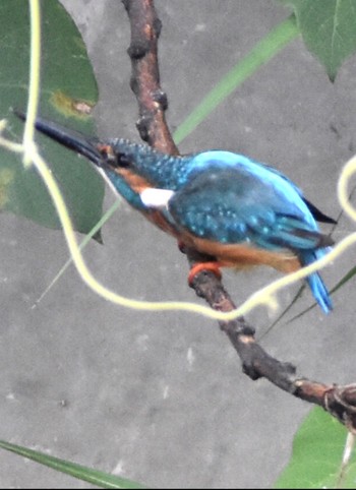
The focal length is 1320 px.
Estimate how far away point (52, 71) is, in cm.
53.9
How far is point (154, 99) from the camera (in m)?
0.546
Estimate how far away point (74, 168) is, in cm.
53.1
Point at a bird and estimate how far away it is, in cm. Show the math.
Position in the image: (213, 202)
Edge pixels: (14, 111), (322, 254)
Apparent size = sqrt((322 - 14)**2 + (254 - 111)**2) = 340 px
Real size ~ 14.0 cm
Depth = focal length * real size / apparent size = 1320 * 14.0 / 340 = 54.4 cm
